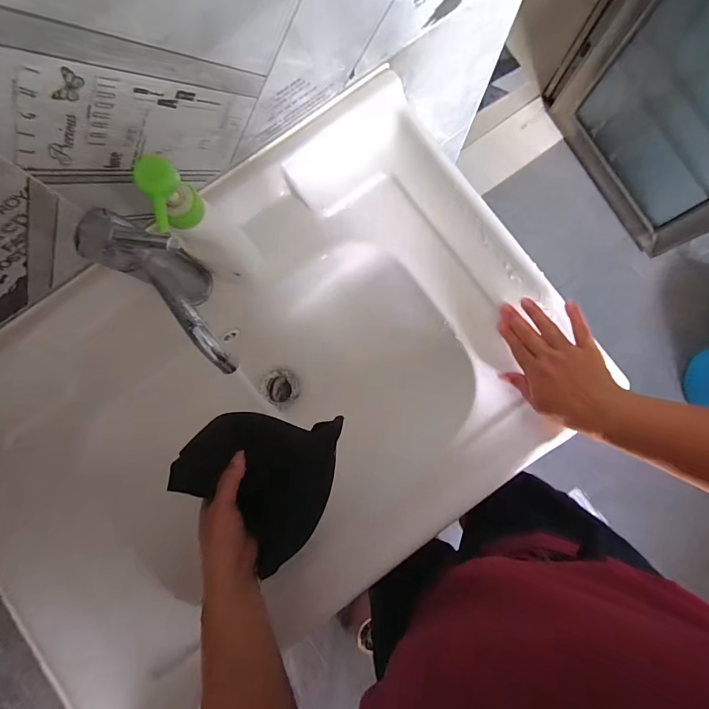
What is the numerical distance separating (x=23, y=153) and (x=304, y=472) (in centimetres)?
36.9

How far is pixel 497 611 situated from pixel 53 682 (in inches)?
18.55

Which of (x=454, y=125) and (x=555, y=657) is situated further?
(x=454, y=125)

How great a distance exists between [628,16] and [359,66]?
1.007 m

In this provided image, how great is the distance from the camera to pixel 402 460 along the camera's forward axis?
1.884 ft

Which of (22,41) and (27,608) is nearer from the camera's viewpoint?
(22,41)

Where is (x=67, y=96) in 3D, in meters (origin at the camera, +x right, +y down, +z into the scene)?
(-0.210, -0.188, 0.289)

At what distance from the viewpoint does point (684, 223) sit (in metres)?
1.170

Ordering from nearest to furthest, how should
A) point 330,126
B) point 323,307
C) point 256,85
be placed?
point 256,85 < point 330,126 < point 323,307

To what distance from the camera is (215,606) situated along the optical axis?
378 mm

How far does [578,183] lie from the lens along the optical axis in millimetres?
1291

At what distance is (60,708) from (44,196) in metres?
0.515

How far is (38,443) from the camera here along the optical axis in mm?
503

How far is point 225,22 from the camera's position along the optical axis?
0.313 m

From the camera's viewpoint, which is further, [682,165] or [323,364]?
[682,165]

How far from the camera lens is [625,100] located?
1.106 metres

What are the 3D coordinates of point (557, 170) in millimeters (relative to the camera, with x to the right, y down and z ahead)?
(657, -596, 1281)

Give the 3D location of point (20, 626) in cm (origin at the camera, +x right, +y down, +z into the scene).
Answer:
(-36.3, 29.6, 43.1)

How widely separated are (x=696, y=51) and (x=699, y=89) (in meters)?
0.080

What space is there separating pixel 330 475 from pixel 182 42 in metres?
0.409

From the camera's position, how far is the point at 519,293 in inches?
18.99

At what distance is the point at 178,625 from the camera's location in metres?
0.498

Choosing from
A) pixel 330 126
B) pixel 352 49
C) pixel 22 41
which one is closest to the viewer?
pixel 22 41
